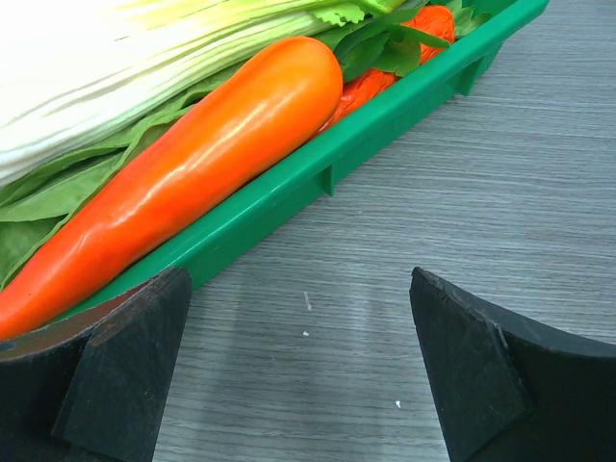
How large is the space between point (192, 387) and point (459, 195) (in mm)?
186

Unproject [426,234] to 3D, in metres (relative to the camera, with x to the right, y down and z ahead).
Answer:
(0.069, 0.001, 0.221)

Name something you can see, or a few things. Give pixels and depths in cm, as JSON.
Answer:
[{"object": "green tray", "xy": [318, 164], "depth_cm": 16.9}]

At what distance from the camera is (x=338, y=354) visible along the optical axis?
19.0cm

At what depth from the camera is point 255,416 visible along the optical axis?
0.580ft

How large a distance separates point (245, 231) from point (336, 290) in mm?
59

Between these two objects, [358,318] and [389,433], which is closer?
[389,433]

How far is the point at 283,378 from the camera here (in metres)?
0.185

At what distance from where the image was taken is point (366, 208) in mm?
230

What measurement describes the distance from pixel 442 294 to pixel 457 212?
12.2 centimetres

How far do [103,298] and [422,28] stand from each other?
0.226m

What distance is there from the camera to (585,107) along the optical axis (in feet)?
0.867

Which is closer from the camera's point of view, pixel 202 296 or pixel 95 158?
pixel 95 158

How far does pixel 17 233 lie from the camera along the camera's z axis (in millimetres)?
166

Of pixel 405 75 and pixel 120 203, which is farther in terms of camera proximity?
pixel 405 75

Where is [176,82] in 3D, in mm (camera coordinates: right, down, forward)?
(-61, -70, 173)

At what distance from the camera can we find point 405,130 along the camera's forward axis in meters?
0.247

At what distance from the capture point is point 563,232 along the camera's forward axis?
219 mm
